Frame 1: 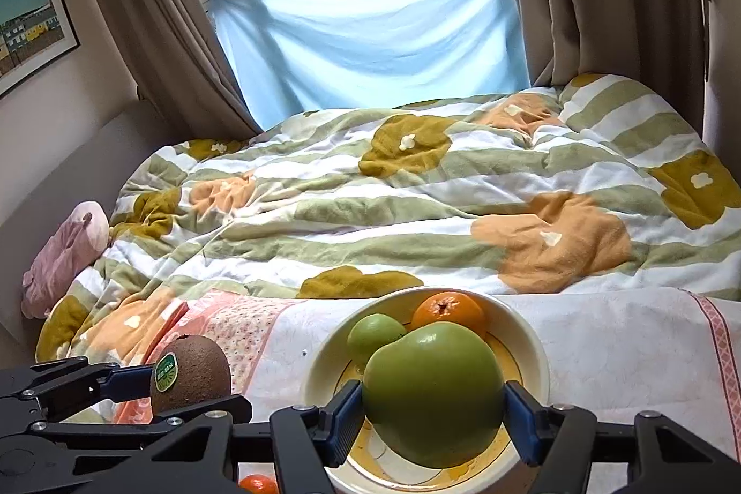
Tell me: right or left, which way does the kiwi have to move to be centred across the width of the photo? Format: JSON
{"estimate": "right"}
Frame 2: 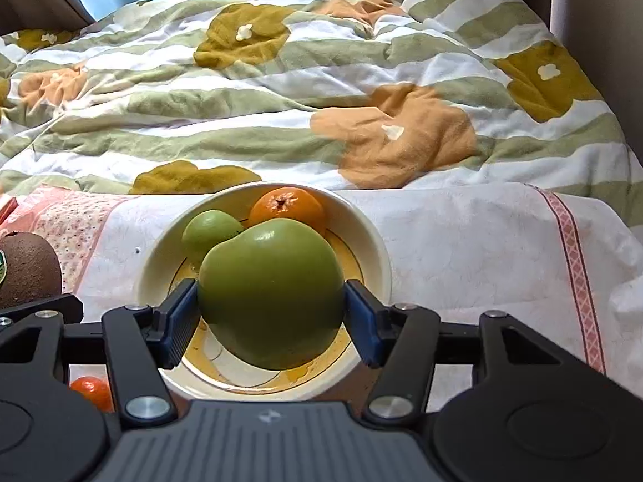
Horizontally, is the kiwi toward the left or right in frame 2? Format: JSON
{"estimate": "left"}
